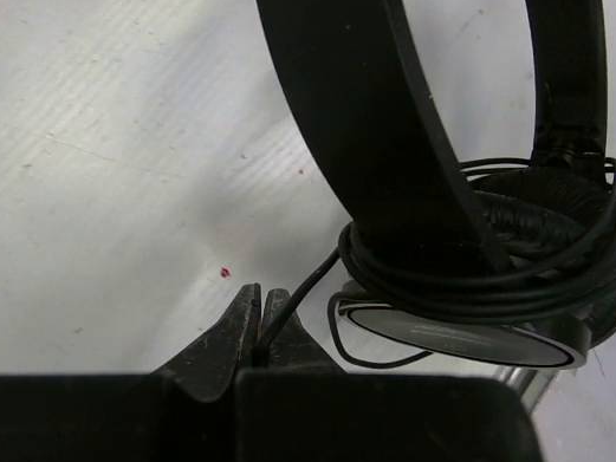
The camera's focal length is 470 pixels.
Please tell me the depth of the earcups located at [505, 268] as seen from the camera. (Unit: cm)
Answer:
Approximately 10.2 centimeters.
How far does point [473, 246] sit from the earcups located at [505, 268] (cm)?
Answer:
Approximately 1.2 centimeters.
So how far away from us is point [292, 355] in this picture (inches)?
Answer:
Approximately 3.5 inches.
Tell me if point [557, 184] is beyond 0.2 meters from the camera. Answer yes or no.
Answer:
No.
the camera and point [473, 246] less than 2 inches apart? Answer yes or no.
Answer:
No.
